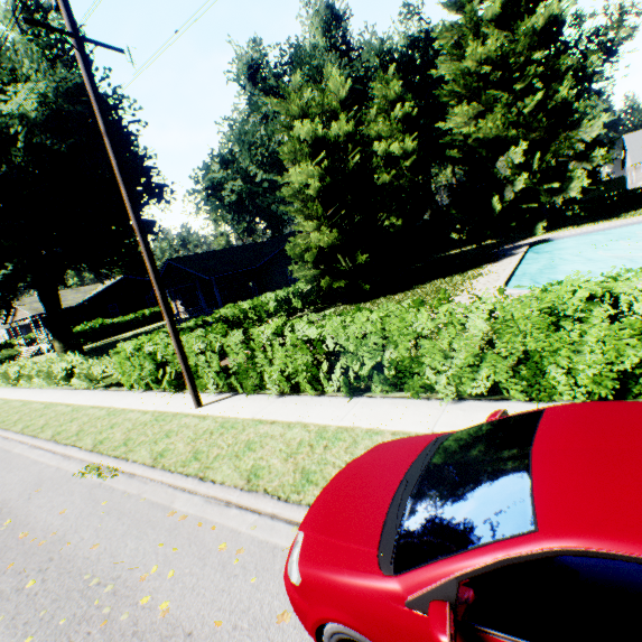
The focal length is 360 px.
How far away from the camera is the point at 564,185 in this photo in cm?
2958

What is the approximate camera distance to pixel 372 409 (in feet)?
22.5

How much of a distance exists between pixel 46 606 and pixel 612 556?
573cm

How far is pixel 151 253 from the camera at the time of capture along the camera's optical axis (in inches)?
345

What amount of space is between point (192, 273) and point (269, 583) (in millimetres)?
27007

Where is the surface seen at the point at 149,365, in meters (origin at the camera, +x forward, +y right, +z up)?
(11.99, -5.73, -1.49)

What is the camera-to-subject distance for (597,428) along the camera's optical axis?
2.31m

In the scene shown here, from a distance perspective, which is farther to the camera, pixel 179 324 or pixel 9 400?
pixel 179 324

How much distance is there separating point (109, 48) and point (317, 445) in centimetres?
1005

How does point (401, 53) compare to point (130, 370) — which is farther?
point (401, 53)

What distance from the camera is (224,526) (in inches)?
191

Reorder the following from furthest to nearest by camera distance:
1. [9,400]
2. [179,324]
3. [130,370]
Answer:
[179,324] → [9,400] → [130,370]

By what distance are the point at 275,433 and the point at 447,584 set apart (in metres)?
5.17

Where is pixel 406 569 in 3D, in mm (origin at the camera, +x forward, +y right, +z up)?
(2246, 530, -1554)

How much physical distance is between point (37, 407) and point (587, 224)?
39.2 m

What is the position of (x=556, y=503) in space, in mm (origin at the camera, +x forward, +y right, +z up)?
(1926, 1262, -981)

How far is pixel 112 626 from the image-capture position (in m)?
3.75

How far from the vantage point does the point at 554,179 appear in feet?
99.3

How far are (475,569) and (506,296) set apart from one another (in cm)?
520

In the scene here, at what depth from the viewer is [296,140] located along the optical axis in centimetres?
1885

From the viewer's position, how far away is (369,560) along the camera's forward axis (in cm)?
246

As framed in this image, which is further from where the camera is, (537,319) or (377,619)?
(537,319)

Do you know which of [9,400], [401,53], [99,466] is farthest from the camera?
[401,53]
